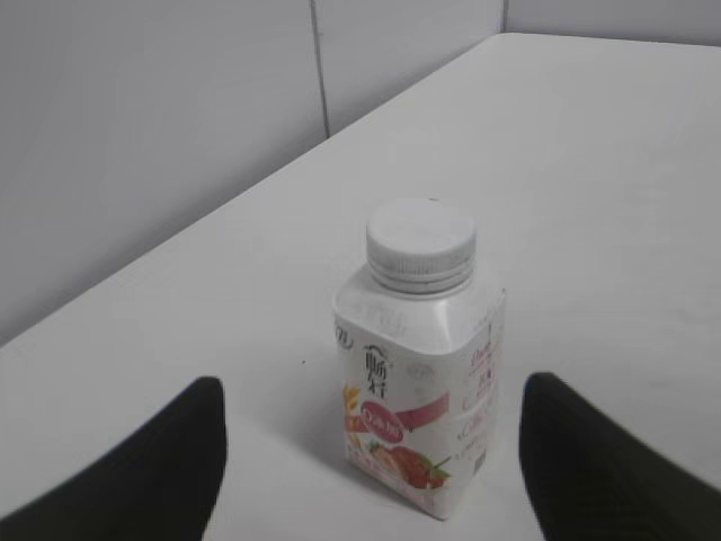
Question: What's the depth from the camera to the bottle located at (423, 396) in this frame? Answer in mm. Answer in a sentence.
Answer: Looking through the camera, the bottle located at (423, 396) is about 197 mm away.

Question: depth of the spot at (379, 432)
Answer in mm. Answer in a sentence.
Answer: Along the camera's viewing axis, the spot at (379, 432) is 223 mm out.

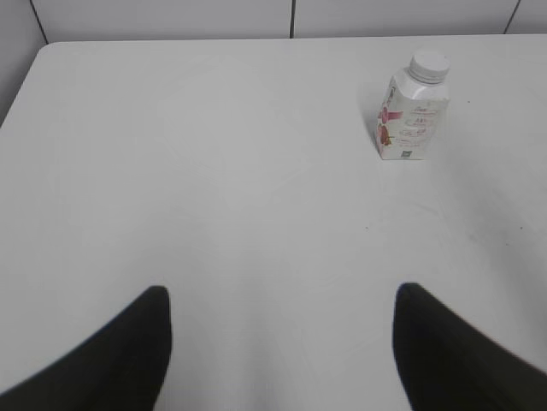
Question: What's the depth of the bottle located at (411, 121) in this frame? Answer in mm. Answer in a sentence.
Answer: Looking through the camera, the bottle located at (411, 121) is about 464 mm away.

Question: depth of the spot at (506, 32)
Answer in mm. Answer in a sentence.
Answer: Along the camera's viewing axis, the spot at (506, 32) is 747 mm out.

